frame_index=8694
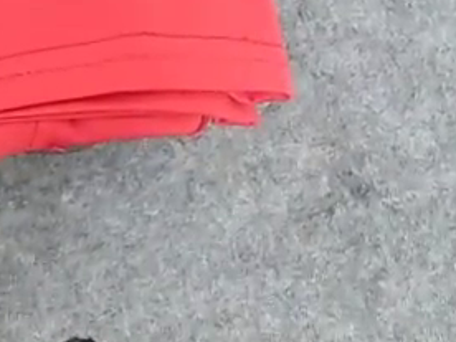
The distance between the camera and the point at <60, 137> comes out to 8 inches.
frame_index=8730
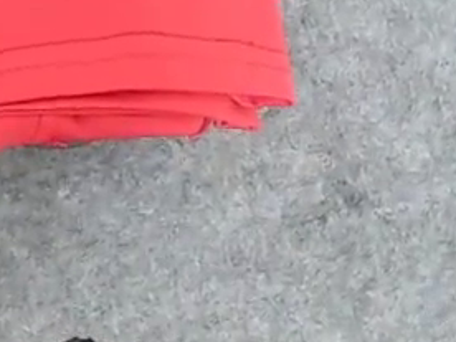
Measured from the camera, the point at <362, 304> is 13 inches away.
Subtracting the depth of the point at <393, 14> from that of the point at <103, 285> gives -3 inches.
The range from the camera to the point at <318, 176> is 13 inches.
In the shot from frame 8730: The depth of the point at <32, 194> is 11 inches.
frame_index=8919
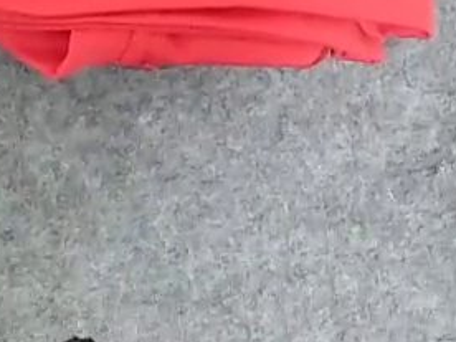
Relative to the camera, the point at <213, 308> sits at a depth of 11 inches.
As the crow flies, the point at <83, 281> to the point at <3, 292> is 1 inch.
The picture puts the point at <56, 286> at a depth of 10 inches.
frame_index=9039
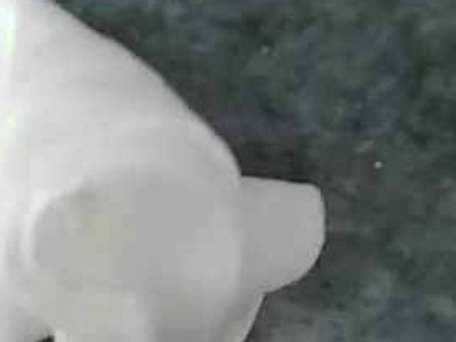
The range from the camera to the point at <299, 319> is 5 inches.
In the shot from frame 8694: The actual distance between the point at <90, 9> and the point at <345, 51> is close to 6 inches.
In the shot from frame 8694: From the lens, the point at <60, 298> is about 11 inches away.
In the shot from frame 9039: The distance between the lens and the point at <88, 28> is 4 inches.
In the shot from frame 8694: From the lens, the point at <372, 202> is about 14 inches away.
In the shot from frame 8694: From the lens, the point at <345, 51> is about 14 inches away.
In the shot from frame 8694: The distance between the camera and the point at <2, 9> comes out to 8 inches.
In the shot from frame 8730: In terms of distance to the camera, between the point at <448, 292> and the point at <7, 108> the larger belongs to the point at <448, 292>.
